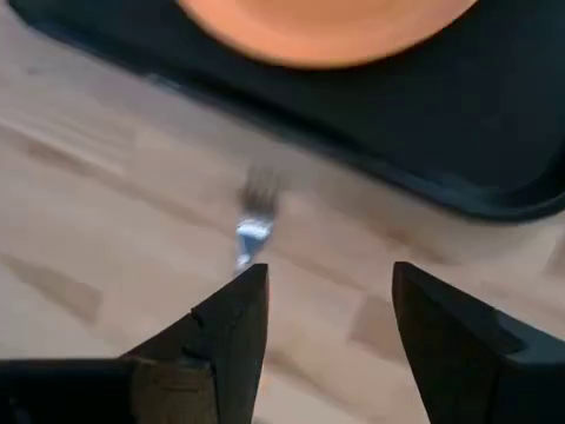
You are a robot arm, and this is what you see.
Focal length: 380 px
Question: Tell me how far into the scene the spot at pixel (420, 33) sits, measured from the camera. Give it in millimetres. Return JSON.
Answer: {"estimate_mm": 221}

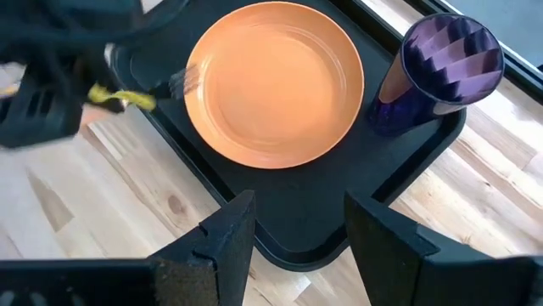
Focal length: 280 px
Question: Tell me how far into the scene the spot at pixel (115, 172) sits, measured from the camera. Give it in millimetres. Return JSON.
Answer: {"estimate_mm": 400}

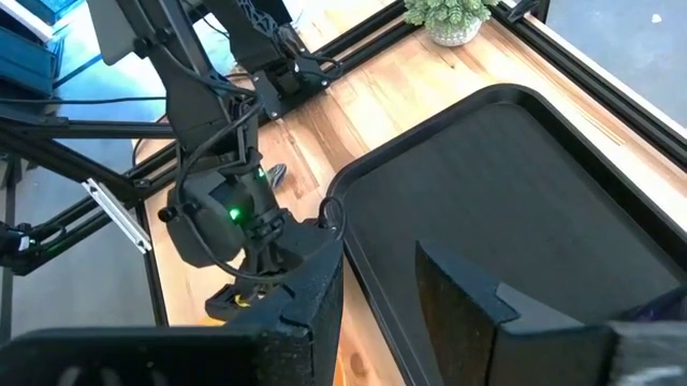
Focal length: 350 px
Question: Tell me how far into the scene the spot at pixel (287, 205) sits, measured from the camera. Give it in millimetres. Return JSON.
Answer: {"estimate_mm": 575}

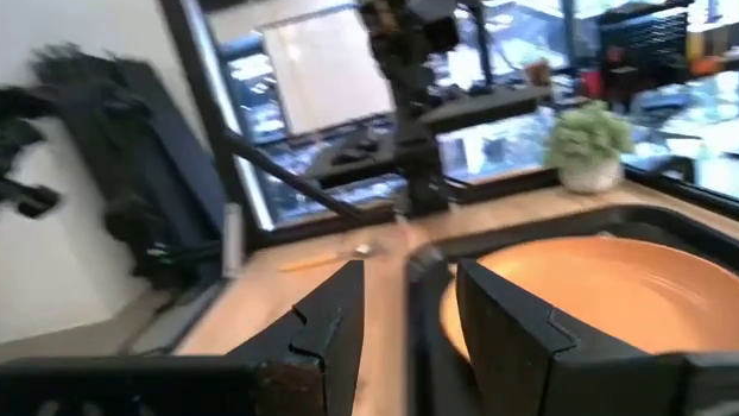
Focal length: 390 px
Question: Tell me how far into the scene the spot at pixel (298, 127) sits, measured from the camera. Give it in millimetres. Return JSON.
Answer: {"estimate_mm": 2976}

